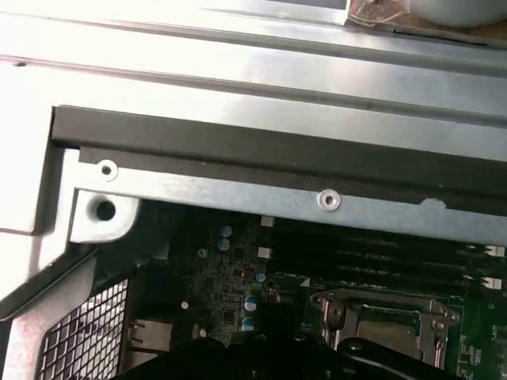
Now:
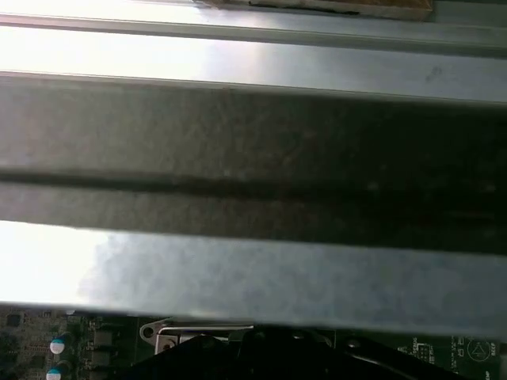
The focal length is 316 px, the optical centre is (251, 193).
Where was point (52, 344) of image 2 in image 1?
[247, 303]
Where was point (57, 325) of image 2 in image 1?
[243, 289]
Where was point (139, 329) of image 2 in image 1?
[309, 297]
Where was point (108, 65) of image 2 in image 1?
[271, 76]
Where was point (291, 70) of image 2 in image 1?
[426, 92]
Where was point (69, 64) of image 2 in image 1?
[238, 73]
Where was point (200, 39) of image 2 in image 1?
[350, 59]
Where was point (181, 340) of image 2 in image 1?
[345, 307]
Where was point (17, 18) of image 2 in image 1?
[194, 31]
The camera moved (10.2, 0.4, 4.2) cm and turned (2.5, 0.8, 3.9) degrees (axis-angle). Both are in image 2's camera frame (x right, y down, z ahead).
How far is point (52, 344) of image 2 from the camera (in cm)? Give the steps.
Same point in image 1: (247, 303)
Lens distortion: small
With the camera's turn undone = (247, 303) rotated by (-2.5, -0.8, -3.9) degrees = (251, 319)
Shift in x = 251 − 52 = 199 px
Pixels from centre = 251 − 251 = 0 px
Depth = (focal length × move right − pixels from centre × move ahead) / shift = (316 × 10.2 − 0 × 4.2) / 199 = (3223.2 − 0) / 199 = 3223.2 / 199 = 16.2 cm
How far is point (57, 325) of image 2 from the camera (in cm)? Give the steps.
Same point in image 1: (243, 289)
Lens distortion: small
With the camera's turn undone = (243, 289) rotated by (-2.5, -0.8, -3.9) degrees = (246, 305)
Shift in x = 246 − 57 = 189 px
Pixels from centre = 246 − 251 = -5 px
Depth = (focal length × move right − pixels from centre × move ahead) / shift = (316 × 10.2 − (-5) × 4.2) / 189 = (3223.2 − (-21)) / 189 = 3244.2 / 189 = 17.2 cm
